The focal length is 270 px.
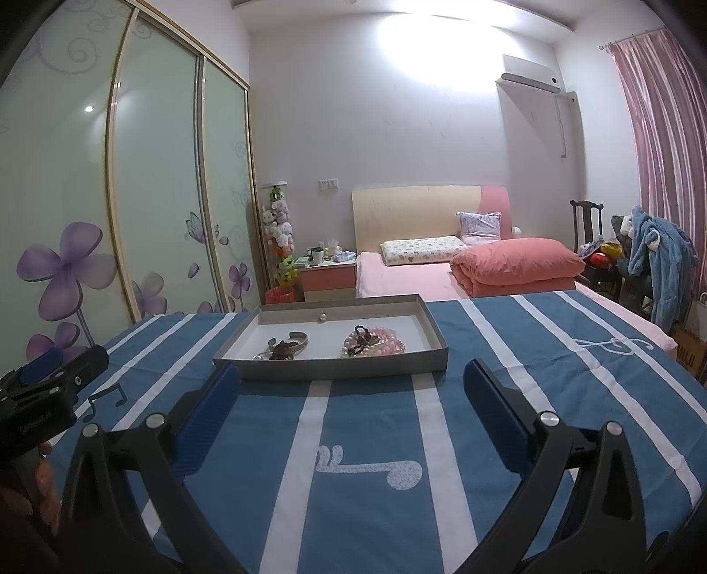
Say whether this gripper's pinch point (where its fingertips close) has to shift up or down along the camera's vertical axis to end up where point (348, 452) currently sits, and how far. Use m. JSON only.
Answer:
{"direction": "down", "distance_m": 0.121}

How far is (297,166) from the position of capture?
87.21 inches

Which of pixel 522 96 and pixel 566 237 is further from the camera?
pixel 566 237

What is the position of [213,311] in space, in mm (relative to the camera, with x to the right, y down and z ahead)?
(-895, 152, 1578)

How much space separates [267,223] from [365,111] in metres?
1.327

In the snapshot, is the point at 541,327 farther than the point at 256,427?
Yes

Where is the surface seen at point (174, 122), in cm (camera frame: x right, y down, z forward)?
(-102.2, -94.6, 108.8)

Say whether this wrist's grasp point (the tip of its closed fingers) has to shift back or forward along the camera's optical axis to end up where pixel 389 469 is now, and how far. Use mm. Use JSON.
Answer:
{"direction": "forward", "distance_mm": 72}

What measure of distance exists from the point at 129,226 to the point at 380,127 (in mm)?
2074

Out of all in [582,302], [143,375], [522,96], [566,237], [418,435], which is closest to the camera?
[418,435]

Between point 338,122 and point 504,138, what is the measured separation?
1.599m

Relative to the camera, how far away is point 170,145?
1099mm

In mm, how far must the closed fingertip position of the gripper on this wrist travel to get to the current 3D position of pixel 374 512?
145

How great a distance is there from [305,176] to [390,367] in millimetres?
2247

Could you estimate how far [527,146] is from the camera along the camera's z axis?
6.670ft

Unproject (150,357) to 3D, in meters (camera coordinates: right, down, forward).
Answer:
(-0.390, 0.135, 0.406)

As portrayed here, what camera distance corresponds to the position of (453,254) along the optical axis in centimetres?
188.6

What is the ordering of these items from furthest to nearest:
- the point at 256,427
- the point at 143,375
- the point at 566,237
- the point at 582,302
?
1. the point at 566,237
2. the point at 582,302
3. the point at 143,375
4. the point at 256,427

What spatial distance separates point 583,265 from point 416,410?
1425 mm

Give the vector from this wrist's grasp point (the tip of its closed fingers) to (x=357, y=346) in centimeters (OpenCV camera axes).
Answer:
(0.6, 5.0, 26.2)

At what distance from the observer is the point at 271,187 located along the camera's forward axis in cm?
215.4

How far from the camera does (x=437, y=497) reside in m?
0.163

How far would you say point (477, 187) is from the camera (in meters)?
2.150

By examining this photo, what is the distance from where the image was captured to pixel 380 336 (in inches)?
16.39

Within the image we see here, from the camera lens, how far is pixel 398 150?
2146 mm

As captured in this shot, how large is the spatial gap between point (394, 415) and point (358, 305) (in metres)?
0.275

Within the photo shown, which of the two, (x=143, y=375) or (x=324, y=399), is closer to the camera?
(x=324, y=399)
